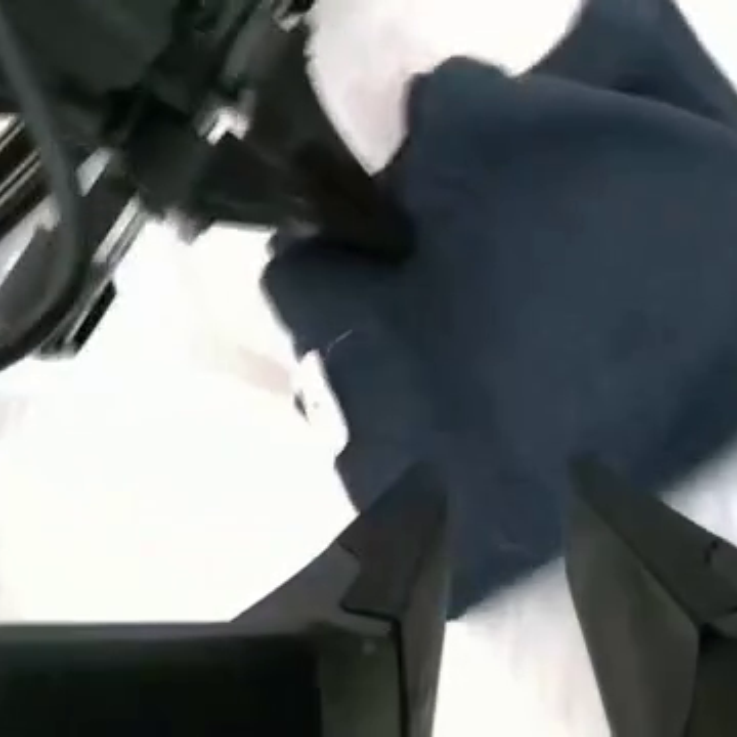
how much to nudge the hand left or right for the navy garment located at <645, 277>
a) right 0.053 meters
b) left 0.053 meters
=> a)
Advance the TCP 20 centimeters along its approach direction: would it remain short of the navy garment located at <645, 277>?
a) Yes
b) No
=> b)
